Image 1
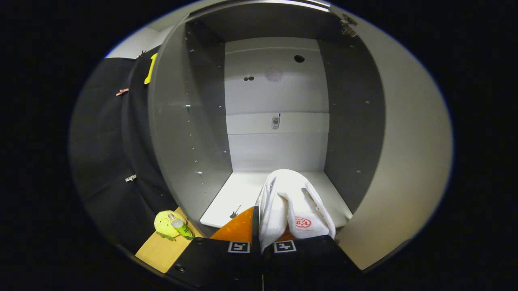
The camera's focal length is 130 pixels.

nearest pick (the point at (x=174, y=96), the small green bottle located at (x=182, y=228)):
point at (x=174, y=96)
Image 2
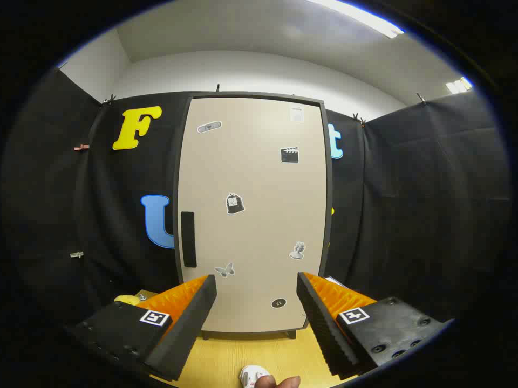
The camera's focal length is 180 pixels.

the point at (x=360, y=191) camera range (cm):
101.0
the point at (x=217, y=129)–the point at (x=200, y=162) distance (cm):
9.5
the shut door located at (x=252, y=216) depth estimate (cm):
38.4
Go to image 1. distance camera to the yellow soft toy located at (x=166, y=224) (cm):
37.2
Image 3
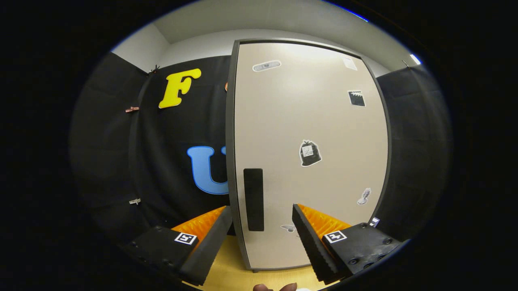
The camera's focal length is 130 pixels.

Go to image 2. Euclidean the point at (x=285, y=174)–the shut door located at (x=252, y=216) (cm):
13.0
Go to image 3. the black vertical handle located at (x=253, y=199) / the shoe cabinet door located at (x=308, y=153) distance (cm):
13.1
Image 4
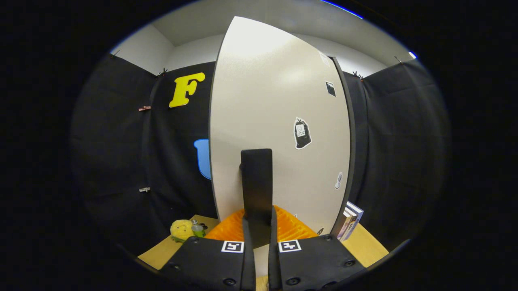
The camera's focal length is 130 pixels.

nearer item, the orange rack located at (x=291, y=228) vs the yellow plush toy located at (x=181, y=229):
orange rack
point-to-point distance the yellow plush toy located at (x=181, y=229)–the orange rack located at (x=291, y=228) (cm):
65.9
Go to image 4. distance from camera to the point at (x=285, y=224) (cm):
10.1
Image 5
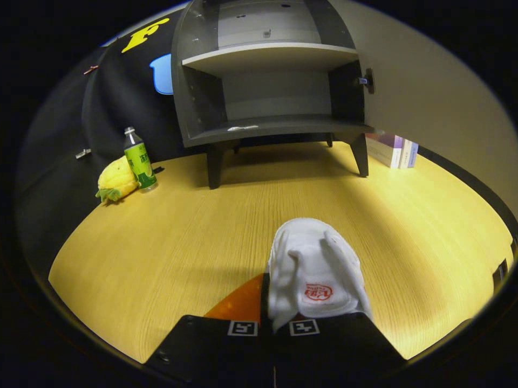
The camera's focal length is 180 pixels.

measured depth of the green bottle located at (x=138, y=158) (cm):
37.2
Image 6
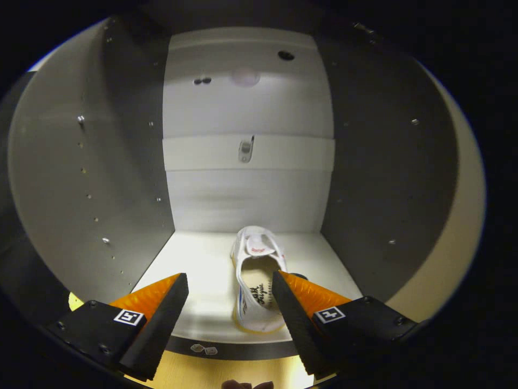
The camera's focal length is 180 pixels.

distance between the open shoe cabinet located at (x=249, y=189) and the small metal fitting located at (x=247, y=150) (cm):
8.8
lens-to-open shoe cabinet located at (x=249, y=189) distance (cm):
34.8
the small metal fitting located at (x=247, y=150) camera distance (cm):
31.9
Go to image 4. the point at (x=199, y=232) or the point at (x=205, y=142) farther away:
point at (x=205, y=142)
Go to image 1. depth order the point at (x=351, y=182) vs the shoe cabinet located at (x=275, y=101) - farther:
shoe cabinet located at (x=275, y=101)
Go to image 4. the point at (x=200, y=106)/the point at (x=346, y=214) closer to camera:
point at (x=346, y=214)
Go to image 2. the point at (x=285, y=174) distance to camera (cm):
39.7
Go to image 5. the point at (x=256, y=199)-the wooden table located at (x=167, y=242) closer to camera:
wooden table located at (x=167, y=242)
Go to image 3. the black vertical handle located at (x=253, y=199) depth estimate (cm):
21.3
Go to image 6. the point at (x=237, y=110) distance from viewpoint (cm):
29.1
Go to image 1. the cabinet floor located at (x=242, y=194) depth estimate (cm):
35.2
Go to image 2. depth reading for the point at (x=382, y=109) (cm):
121.6
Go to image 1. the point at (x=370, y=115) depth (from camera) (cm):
17.7
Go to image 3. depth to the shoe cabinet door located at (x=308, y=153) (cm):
21.7
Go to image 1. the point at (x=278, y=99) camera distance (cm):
39.4
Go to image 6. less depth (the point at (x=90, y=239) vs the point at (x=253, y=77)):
point at (x=90, y=239)
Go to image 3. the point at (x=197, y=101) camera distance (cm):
62.3
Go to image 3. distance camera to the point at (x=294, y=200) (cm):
21.9
